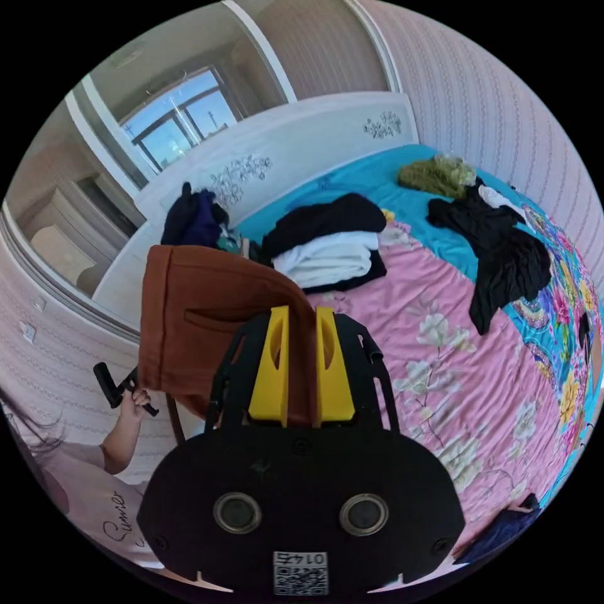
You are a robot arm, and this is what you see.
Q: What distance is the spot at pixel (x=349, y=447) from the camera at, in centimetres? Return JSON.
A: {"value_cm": 4.4}
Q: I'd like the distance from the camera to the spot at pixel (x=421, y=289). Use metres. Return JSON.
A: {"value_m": 0.490}
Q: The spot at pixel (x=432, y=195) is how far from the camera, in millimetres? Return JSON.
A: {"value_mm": 651}
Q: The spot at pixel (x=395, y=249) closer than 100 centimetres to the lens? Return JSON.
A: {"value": true}
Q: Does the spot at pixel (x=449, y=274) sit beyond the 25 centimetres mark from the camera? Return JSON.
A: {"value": true}
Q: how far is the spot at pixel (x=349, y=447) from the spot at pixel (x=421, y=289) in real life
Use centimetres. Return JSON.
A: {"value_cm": 58.6}
